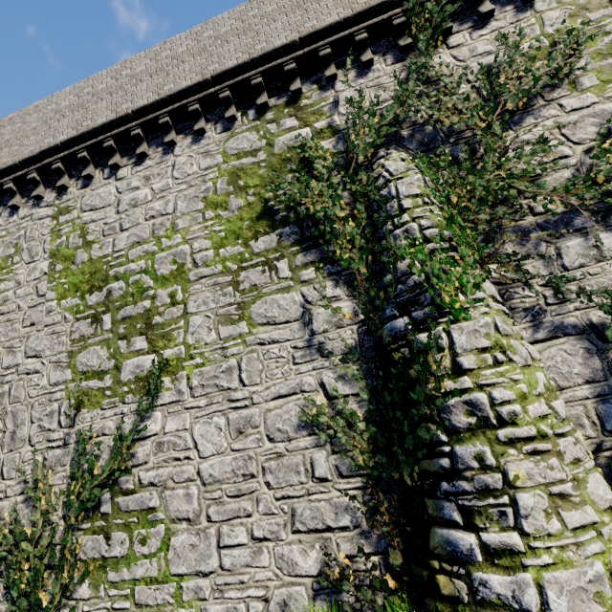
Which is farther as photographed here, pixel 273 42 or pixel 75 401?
pixel 273 42

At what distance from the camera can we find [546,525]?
4000 millimetres

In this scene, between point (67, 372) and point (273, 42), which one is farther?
point (273, 42)

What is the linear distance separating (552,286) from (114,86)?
13.4m

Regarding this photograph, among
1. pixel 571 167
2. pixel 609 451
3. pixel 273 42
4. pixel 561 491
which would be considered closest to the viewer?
pixel 561 491

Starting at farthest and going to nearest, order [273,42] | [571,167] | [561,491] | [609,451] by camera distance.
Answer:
[273,42], [571,167], [609,451], [561,491]

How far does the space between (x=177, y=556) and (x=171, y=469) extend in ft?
5.27

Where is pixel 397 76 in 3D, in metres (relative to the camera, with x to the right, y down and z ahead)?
(2.35, -5.90, 7.88)

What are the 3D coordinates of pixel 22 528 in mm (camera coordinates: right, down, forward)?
(-6450, 5058, 6961)

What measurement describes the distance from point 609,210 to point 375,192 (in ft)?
14.5

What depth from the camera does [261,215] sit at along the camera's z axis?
7.80 meters

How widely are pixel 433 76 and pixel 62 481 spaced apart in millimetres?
13169

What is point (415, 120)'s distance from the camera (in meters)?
7.42

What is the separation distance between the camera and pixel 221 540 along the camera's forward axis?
6.04 m

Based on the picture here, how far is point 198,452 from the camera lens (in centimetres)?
661

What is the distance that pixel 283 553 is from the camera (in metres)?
5.71

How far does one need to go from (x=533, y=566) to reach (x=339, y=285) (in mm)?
5212

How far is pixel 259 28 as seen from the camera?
8922 mm

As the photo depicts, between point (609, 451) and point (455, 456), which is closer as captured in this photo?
point (455, 456)

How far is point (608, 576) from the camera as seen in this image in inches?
149

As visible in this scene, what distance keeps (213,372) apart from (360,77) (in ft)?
27.8

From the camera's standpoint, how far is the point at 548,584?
12.3 ft

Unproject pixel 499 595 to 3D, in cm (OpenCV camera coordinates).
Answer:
(246, 368, 389)
